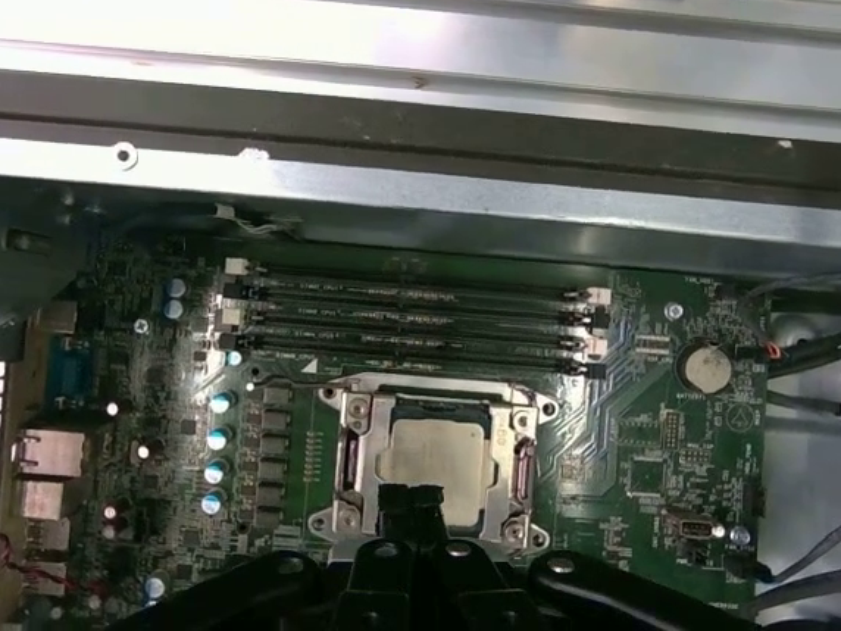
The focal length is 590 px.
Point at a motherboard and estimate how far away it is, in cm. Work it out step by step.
Position in the image: (241, 387)
Edges: (27, 430), (762, 430)
Span in the image = 762 - 27 = 735 px
True span ~ 30.2 cm
Depth = focal length * true span / span in the image = 590 * 30.2 / 735 = 24.2 cm
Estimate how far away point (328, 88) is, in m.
0.280
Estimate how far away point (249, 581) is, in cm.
10.0
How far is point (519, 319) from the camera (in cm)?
24.9
